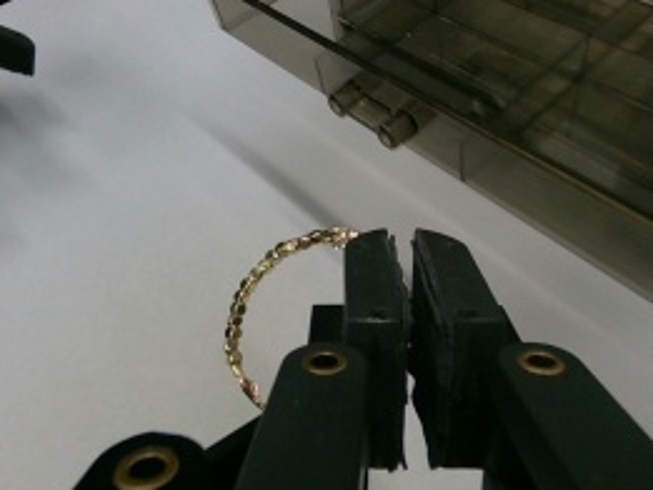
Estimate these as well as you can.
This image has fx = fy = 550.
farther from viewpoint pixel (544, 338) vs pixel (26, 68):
Pixel (26, 68).
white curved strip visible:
No.
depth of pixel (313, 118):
31.4 centimetres.
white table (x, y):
(76, 353)
